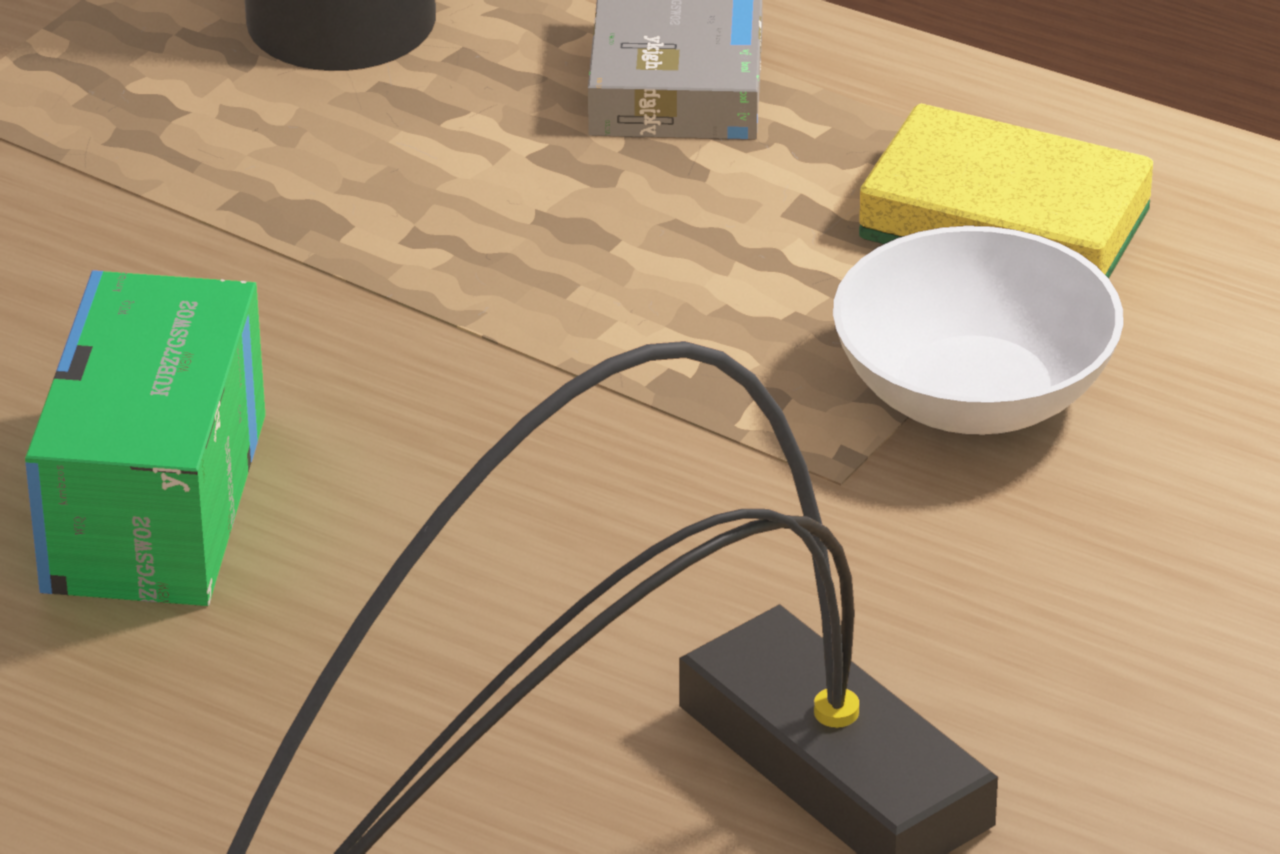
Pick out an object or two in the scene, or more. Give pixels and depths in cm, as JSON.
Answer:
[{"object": "sponge", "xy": [1005, 185], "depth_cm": 208.2}]

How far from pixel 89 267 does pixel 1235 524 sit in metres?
0.510

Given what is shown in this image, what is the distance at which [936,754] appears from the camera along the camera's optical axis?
179.9 cm

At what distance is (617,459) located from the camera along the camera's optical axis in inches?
78.06

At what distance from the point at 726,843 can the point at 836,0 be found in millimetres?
1932

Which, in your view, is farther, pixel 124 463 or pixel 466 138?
pixel 466 138

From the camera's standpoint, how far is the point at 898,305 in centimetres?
203.1

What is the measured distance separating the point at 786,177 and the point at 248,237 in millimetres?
239

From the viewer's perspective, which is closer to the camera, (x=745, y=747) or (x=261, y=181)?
(x=745, y=747)

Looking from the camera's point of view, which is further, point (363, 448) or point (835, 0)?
point (835, 0)

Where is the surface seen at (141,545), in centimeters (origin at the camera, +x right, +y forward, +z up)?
(-19.6, 189.5, -4.7)

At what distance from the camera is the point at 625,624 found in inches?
74.88

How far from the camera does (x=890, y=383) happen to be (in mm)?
1955

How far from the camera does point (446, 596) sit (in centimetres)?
191.6

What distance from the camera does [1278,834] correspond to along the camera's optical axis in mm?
1807

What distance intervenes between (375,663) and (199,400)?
0.412ft

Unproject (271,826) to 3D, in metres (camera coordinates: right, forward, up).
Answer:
(-0.138, 1.813, -0.150)

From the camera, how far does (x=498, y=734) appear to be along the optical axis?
1.852 metres
